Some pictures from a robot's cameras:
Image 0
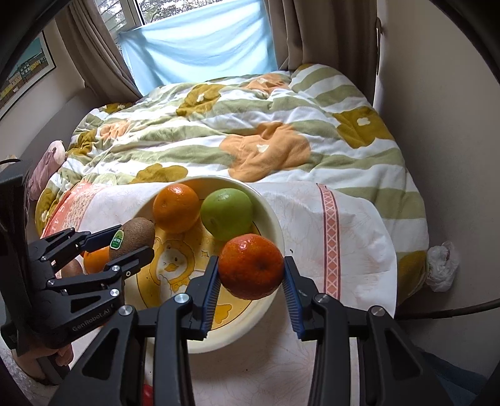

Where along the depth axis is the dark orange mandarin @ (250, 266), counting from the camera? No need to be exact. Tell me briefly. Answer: 96 mm or so.
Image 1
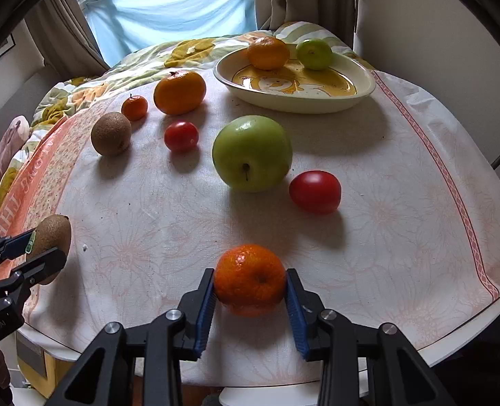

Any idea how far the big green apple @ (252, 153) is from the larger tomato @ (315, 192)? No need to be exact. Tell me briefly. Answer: About 45 mm apart.
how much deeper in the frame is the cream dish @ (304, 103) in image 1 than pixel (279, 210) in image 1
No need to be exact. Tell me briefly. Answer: Around 23 mm, I think.
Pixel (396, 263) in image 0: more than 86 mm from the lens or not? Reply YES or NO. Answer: YES
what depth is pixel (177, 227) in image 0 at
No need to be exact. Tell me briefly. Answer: Estimated at 198 mm.
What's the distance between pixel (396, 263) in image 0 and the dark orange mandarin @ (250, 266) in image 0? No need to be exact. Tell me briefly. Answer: About 151 mm.
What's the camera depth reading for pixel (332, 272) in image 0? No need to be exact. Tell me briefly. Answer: Somewhere near 177 mm.
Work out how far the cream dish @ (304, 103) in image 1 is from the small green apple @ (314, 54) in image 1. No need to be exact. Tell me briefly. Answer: Around 133 mm, point to point.
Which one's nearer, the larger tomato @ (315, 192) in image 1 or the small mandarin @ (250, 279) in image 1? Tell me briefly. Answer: That's the small mandarin.
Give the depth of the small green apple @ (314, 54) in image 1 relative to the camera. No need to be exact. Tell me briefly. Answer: The small green apple @ (314, 54) in image 1 sits about 224 mm away.
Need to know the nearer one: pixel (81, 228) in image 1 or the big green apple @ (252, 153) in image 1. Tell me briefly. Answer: The big green apple @ (252, 153) in image 1 is the nearer one.
